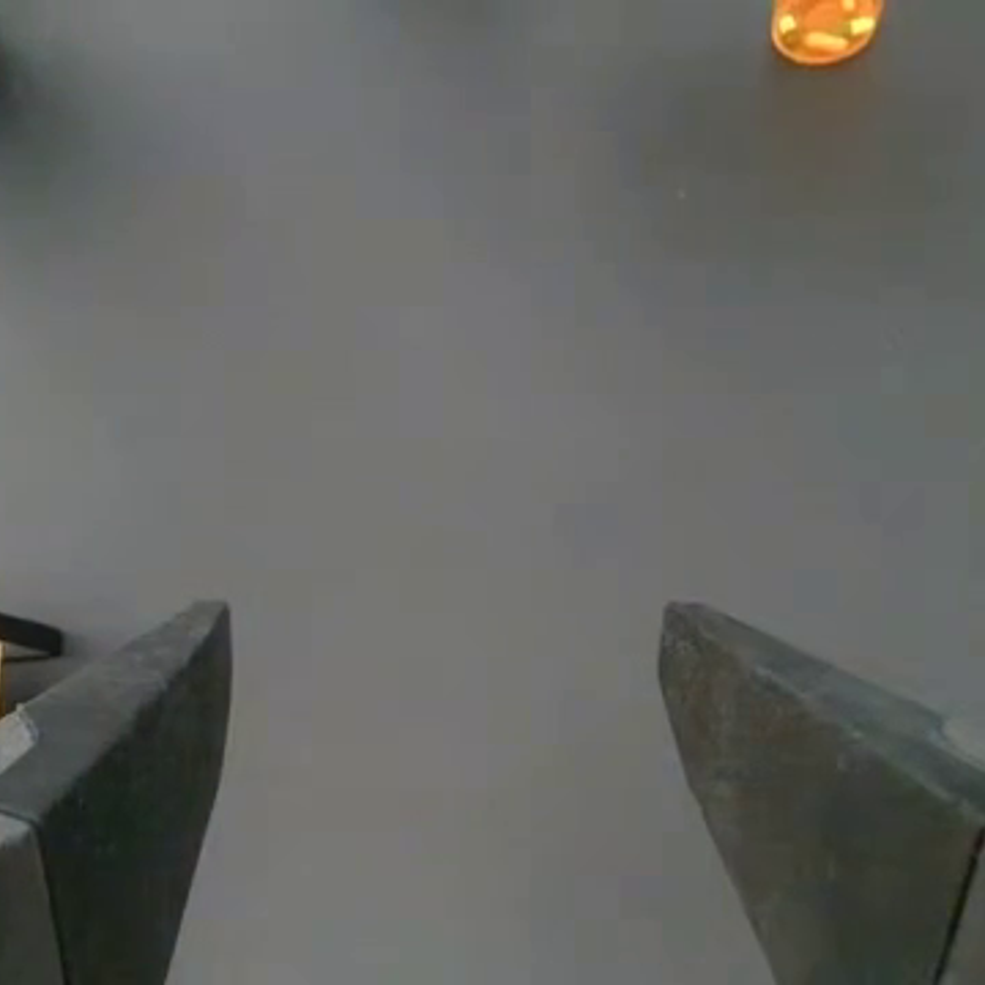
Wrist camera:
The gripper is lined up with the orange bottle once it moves 16.1 cm right and 10.8 cm up.
